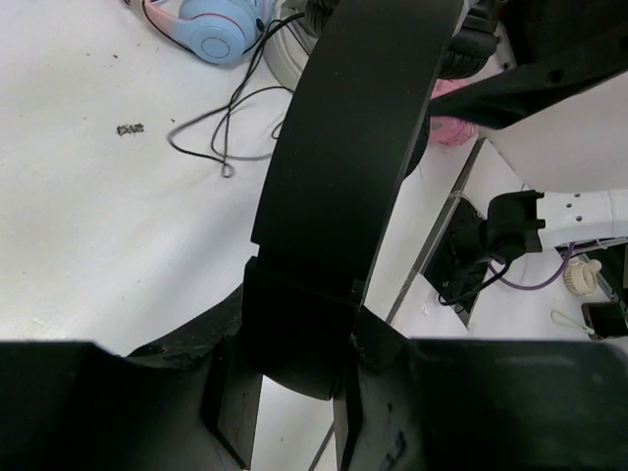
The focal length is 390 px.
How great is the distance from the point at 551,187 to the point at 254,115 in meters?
0.646

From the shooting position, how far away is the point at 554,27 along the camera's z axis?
0.230 m

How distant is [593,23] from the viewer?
0.696 ft

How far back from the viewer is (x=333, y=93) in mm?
68

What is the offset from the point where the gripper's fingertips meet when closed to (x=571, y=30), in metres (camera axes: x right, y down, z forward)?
(0.156, -0.138, 0.073)

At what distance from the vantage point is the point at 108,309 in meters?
0.352

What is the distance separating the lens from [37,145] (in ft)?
1.175

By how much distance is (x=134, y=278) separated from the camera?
0.371m

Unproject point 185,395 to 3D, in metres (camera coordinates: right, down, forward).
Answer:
(-0.017, 0.021, 0.052)

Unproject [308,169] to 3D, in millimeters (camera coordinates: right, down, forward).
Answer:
(-1, -12, 68)

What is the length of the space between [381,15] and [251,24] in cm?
45.3

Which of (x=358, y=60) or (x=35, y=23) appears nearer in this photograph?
(x=358, y=60)

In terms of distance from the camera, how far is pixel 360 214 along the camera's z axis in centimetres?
6.6

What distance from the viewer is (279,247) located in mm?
72

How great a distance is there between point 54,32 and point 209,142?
0.612 feet

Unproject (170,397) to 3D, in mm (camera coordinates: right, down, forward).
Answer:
(-19, 21, 50)

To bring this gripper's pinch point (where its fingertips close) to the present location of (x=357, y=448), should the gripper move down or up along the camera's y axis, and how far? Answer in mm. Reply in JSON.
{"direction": "down", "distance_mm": 22}

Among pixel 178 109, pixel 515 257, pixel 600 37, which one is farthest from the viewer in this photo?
pixel 515 257

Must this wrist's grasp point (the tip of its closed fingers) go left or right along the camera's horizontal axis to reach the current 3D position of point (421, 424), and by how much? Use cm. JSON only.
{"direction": "right", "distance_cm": 1.6}

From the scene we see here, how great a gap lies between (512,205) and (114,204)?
0.498 metres

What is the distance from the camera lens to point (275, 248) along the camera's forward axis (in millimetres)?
72

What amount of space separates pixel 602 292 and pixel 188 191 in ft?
3.144

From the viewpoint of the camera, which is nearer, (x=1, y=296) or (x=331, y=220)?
(x=331, y=220)

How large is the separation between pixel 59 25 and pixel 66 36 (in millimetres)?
14

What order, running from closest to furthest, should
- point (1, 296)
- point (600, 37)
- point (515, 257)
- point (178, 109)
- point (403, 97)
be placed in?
point (403, 97) → point (600, 37) → point (1, 296) → point (178, 109) → point (515, 257)

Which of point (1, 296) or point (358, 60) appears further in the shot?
point (1, 296)

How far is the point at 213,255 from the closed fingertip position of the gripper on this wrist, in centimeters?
29.0
